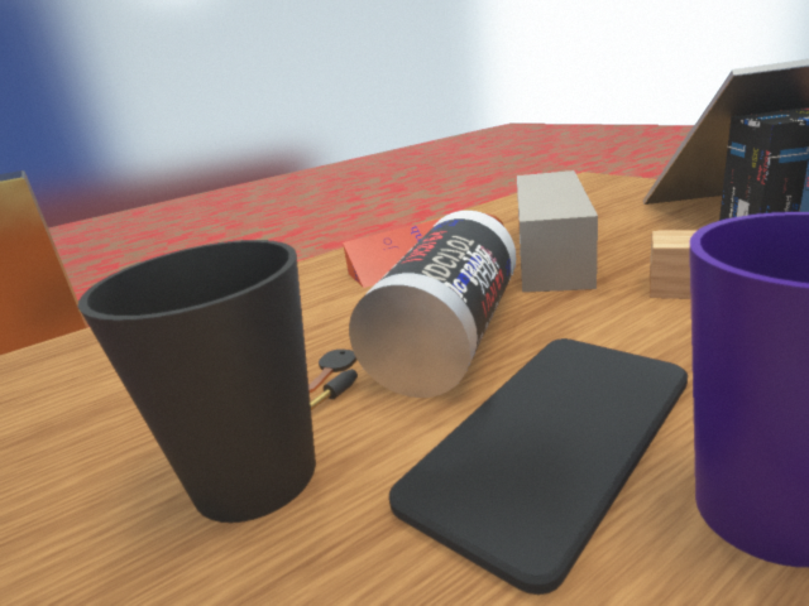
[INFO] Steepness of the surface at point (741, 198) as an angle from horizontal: 90°
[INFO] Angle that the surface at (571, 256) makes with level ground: 90°
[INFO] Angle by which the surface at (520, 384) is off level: 0°
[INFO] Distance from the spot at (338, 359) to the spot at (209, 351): 15.8 centimetres
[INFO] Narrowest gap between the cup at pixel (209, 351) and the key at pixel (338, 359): 3.8 centimetres
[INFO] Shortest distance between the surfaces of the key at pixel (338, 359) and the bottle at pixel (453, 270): 2.6 centimetres
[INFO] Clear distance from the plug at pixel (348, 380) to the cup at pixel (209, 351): 1.7 centimetres
